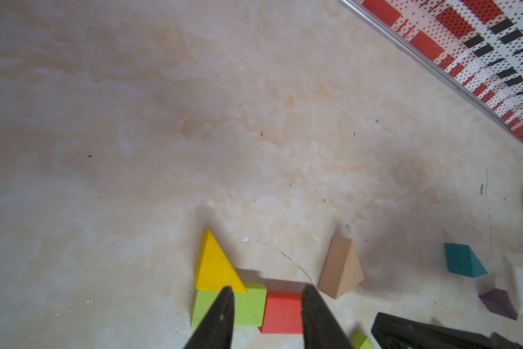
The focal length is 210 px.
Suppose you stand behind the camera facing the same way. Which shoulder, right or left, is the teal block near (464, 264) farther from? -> left
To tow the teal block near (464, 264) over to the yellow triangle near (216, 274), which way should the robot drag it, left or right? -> left
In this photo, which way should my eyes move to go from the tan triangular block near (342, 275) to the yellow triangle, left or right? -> left
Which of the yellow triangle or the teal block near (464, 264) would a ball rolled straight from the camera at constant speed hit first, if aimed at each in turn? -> the yellow triangle
